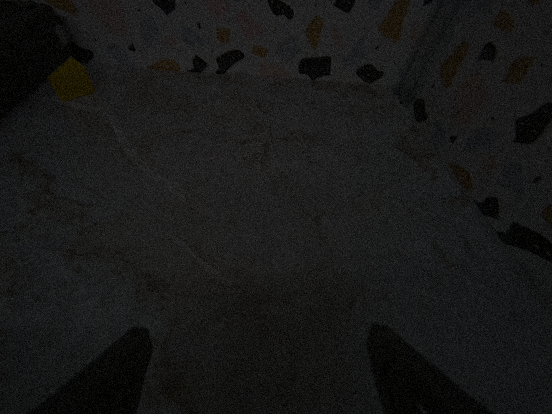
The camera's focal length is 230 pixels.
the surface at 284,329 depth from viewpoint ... 16 cm
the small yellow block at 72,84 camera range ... 27 cm
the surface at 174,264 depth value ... 17 cm
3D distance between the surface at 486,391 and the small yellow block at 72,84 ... 47 cm
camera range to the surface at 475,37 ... 33 cm
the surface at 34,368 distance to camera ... 13 cm
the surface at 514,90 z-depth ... 29 cm
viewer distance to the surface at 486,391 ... 16 cm
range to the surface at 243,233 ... 20 cm
